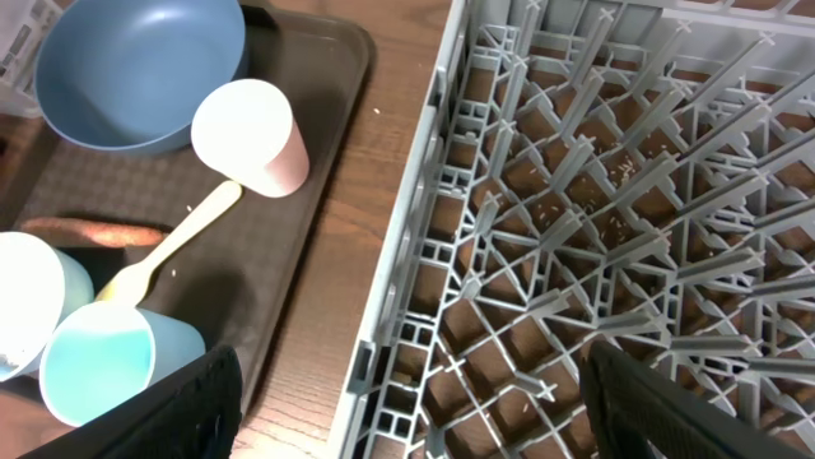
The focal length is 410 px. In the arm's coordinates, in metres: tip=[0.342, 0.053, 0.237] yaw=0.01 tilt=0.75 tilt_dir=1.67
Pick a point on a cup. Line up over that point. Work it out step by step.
Cup: at (247, 140)
Where the gripper would land: (430, 370)
Offset right in the image ≈ -0.130 m
Offset up in the image ≈ 0.158 m
Image right, in the arm's axes = (cos(yaw), sin(yaw)) = (cos(0.01), sin(0.01)) = (1.000, 0.010)
Image up, in the arm's axes = (-sin(yaw), cos(yaw)) = (-0.010, 1.000)
Move = offset right × image right + offset up × image up = -0.130 × (1.000, 0.010) + 0.158 × (-0.010, 1.000) = (-0.132, 0.157) m
New position = tip + move = (0.342, 0.053) + (-0.132, 0.157) = (0.210, 0.210) m
Distance to move = √((-0.132)² + 0.157²) = 0.205 m
Already lined up (within 0.02 m)? 0.205 ≥ 0.02, so no
